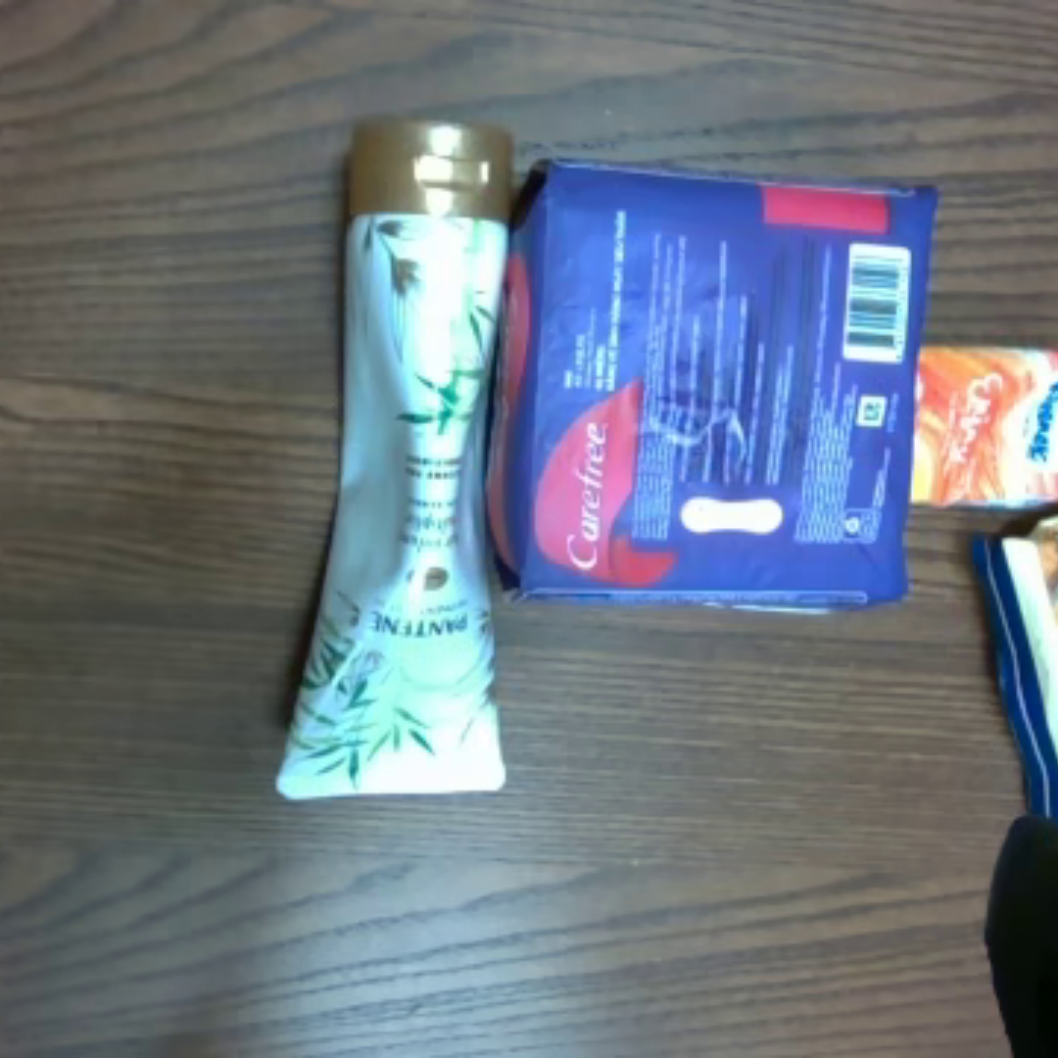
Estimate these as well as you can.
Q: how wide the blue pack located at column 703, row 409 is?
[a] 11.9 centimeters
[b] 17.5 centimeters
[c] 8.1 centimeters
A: [a]
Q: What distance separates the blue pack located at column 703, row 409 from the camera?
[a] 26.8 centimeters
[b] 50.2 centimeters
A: [a]
